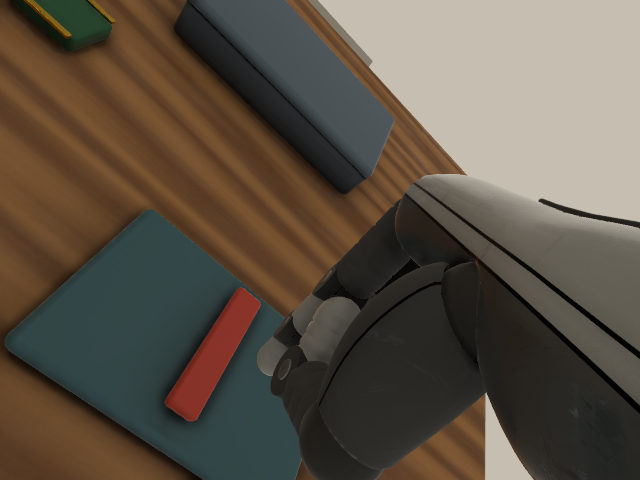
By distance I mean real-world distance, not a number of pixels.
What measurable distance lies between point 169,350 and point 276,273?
0.119m

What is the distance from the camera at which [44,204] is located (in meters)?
0.252

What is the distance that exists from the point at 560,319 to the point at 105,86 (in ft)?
1.161

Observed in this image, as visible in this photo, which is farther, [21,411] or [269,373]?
[21,411]

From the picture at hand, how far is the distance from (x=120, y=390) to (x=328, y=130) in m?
0.297

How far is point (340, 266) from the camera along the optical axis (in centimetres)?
14.9

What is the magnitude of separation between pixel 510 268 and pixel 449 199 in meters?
0.038

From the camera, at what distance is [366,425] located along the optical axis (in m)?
0.088

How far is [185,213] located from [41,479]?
18.0cm

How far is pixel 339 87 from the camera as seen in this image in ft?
1.572

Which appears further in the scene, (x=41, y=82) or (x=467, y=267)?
(x=41, y=82)

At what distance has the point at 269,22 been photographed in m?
0.444

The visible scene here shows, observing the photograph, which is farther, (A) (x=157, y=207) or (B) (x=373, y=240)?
(A) (x=157, y=207)

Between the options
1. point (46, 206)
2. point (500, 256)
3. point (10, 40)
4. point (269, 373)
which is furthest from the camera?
point (10, 40)

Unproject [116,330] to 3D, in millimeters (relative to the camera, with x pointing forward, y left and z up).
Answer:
(233, 112, -50)

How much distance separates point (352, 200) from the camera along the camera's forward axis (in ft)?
1.555

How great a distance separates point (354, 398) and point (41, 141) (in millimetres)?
276

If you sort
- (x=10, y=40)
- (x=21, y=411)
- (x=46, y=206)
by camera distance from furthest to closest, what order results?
(x=10, y=40) → (x=46, y=206) → (x=21, y=411)

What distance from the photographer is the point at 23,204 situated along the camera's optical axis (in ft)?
0.802

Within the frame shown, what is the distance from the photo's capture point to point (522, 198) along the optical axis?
0.098m

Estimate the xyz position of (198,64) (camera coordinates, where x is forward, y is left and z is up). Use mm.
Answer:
(410, 118, 170)

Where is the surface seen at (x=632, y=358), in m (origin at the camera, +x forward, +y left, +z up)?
(0.052, -0.039, -0.015)

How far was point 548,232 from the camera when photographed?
73mm
